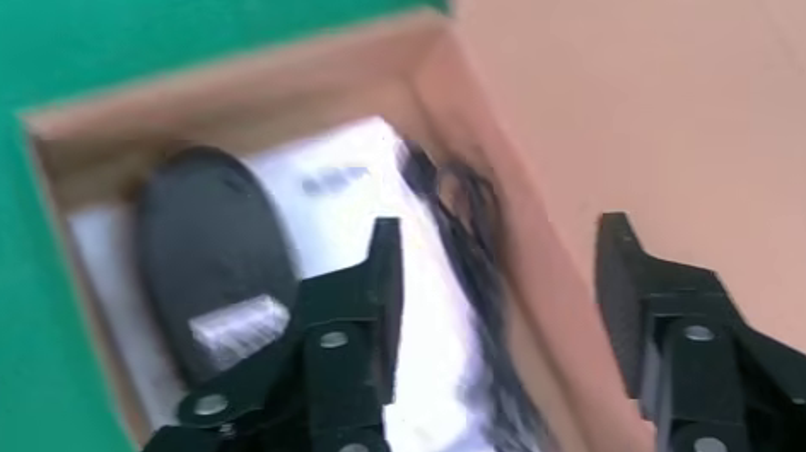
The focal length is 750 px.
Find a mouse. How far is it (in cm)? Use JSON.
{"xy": [216, 256], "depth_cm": 29.0}
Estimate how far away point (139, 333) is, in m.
0.30
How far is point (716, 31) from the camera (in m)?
0.37
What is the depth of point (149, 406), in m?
0.29
